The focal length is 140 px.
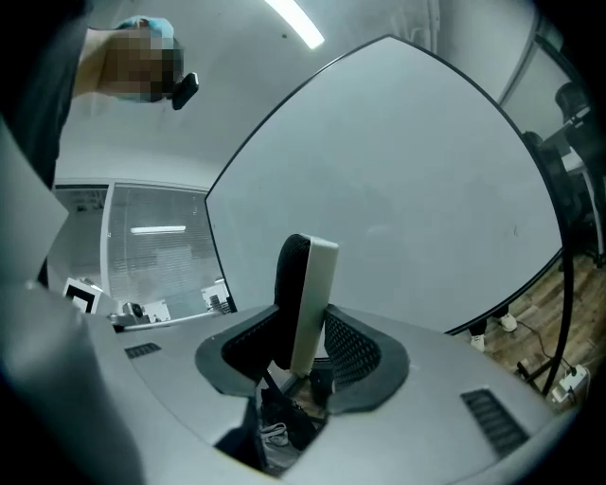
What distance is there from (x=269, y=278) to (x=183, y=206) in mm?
1255

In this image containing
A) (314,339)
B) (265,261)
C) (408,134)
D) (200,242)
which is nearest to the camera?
(314,339)

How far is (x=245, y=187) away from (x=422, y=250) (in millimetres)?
527

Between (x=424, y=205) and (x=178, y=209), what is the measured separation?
1.579m

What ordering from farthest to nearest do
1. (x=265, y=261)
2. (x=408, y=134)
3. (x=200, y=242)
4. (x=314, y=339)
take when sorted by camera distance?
(x=200, y=242), (x=265, y=261), (x=408, y=134), (x=314, y=339)

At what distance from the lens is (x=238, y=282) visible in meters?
0.502

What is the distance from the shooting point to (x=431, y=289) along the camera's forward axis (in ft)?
0.731

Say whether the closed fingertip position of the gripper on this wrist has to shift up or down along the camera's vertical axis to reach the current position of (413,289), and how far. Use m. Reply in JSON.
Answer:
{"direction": "down", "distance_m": 0.048}

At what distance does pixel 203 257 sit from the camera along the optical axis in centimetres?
110.3

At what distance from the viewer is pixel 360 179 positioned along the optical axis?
28.5 centimetres

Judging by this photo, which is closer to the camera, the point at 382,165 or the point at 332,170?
the point at 382,165

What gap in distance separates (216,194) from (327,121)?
518 millimetres

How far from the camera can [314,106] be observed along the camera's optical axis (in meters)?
0.320

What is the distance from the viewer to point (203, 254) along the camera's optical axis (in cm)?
111.1

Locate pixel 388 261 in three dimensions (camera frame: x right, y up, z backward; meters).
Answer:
(0.178, -0.045, -0.266)

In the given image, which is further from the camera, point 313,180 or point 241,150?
point 241,150

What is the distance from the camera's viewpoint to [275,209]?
399mm

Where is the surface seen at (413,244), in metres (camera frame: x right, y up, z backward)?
(0.219, -0.010, -0.241)

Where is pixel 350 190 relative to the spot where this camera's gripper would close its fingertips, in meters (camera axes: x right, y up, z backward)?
(0.114, 0.161, -0.190)

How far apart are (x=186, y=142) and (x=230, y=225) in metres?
1.265

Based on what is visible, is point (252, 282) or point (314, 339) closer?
point (314, 339)

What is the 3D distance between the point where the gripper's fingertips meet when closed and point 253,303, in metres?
0.432

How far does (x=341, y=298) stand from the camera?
1.044 feet

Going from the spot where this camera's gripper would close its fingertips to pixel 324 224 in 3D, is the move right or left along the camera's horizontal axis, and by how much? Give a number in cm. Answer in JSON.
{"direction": "right", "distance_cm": 5.9}

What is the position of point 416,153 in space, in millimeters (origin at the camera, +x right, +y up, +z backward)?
(235, 178, -223)

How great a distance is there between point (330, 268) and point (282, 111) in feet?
1.728

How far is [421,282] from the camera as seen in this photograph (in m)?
0.233
